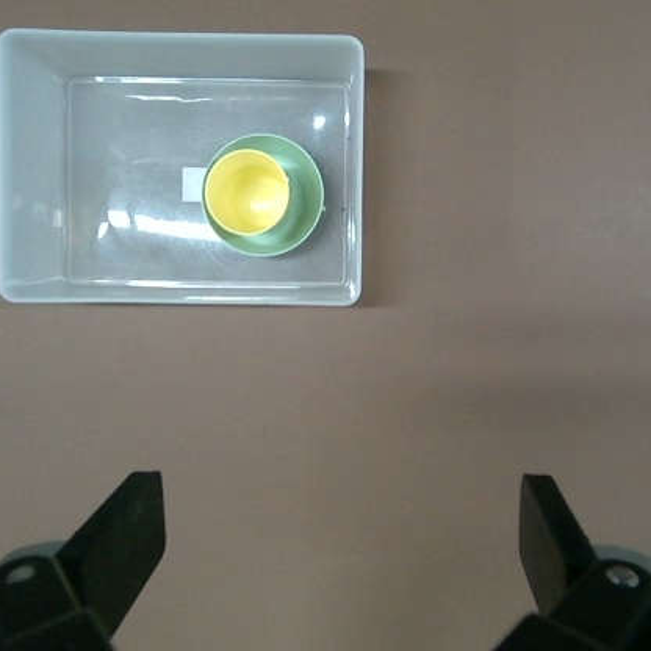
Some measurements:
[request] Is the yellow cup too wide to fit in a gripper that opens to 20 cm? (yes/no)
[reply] no
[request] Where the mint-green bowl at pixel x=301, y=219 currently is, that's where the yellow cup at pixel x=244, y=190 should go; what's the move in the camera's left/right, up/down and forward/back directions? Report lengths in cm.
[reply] 4.9 cm to the right, 2.5 cm down, 2.4 cm forward
